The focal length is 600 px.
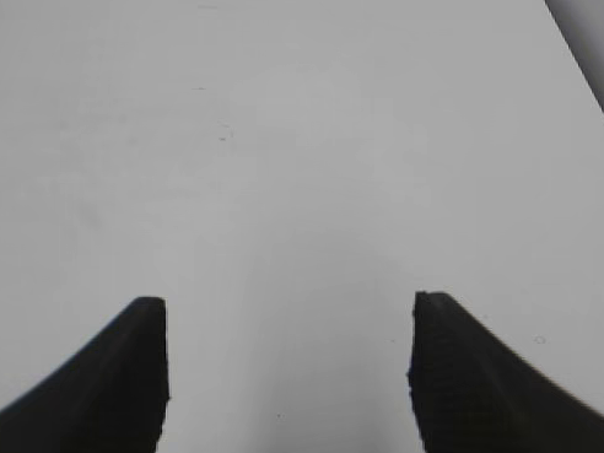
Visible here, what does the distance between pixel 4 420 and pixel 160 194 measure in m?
0.360

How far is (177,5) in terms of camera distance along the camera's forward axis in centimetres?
56.4

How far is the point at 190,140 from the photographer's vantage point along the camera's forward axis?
0.462 m

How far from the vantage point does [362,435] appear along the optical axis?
1.094 ft

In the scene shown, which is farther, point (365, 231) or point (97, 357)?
point (365, 231)

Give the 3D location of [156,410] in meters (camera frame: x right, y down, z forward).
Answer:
(-0.027, 0.034, 0.111)

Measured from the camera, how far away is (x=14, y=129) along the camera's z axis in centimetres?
46.2

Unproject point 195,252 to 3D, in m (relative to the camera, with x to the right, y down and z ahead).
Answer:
(-0.071, 0.017, 0.401)

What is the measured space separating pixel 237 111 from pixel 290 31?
114mm

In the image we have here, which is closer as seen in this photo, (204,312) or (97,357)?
(97,357)

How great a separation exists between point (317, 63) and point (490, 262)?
9.14 inches

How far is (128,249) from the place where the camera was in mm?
400

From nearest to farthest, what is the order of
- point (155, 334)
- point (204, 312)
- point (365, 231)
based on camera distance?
1. point (155, 334)
2. point (204, 312)
3. point (365, 231)

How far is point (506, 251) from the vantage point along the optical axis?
1.347 ft

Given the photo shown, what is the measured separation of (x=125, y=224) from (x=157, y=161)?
60mm

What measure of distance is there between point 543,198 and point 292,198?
18.2 cm

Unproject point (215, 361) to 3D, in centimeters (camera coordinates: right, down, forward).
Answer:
(-5.1, 7.9, 35.5)

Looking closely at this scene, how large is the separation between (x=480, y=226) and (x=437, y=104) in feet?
0.408

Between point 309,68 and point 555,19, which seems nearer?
point 309,68

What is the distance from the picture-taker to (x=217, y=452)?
1.067 ft

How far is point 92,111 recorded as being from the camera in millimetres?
477

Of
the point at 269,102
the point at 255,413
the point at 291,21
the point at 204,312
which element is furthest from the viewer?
the point at 291,21

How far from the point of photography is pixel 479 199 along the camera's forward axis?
0.437 m
